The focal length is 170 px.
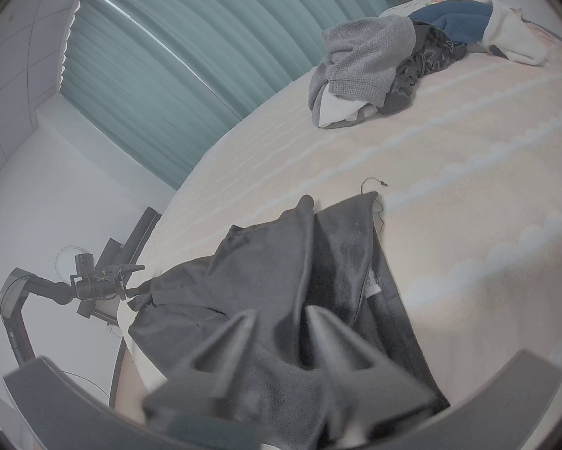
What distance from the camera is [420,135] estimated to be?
5.59 inches

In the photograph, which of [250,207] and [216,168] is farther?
[216,168]

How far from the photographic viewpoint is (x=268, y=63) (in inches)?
39.11

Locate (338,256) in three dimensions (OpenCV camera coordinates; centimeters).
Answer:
(4.2, 2.3, 12.2)

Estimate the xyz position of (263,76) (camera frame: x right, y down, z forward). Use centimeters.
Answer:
(-13.1, -114.5, 107.5)

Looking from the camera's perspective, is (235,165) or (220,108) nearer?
(235,165)

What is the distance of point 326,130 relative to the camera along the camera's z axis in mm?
268

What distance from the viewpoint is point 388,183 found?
0.477 ft

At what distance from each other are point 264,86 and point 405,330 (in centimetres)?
158.8

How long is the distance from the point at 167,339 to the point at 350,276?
0.31 meters

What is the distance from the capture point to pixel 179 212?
0.70 meters

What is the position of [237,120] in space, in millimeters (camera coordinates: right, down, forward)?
(-390, -927, 1371)

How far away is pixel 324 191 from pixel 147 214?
8.558 feet

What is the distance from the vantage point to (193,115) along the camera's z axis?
4.448ft

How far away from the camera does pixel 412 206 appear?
120 millimetres

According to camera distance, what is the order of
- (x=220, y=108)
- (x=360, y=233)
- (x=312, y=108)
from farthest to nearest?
(x=220, y=108)
(x=312, y=108)
(x=360, y=233)

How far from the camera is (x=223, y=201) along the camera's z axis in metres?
0.39

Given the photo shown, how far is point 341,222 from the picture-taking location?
0.14m

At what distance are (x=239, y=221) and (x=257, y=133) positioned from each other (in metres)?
0.43

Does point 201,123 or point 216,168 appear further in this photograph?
point 201,123

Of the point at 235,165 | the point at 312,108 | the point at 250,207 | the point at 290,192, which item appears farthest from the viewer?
the point at 235,165

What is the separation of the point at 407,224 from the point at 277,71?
4.847 feet

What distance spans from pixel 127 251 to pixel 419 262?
263.7 centimetres
